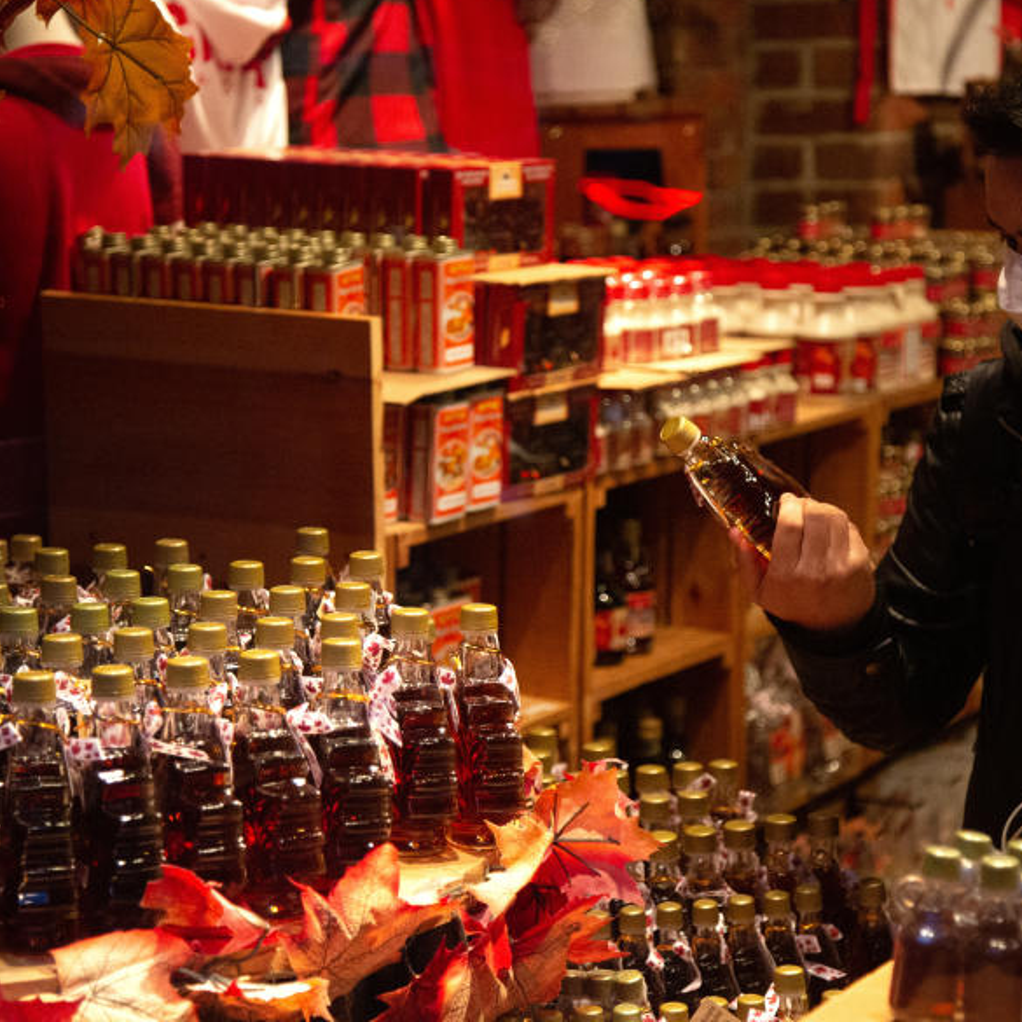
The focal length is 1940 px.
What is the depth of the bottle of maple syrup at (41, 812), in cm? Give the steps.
Endpoints: (41, 670), (41, 953)
Real size ≈ 22.8 cm
Apparent size = 953 - 670 = 283 px
Depth = focal length × real size / apparent size = 1940 × 22.8 / 283 = 156.3 cm
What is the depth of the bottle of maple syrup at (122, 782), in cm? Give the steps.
Endpoints: (117, 663), (122, 929)
Real size ≈ 21.8 cm
Apparent size = √((122 - 117)² + (929 - 663)²) = 266 px
Depth = focal length × real size / apparent size = 1940 × 21.8 / 266 = 159.0 cm
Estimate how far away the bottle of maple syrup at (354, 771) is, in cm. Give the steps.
Endpoints: (340, 637), (358, 861)
Real size ≈ 20.0 cm
Apparent size = √((358 - 340)² + (861 - 637)²) = 225 px
Depth = focal length × real size / apparent size = 1940 × 20.0 / 225 = 172.4 cm
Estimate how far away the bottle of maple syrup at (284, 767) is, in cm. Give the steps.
Endpoints: (262, 649), (291, 918)
Real size ≈ 23.5 cm
Apparent size = √((291 - 262)² + (918 - 649)²) = 271 px
Depth = focal length × real size / apparent size = 1940 × 23.5 / 271 = 168.2 cm
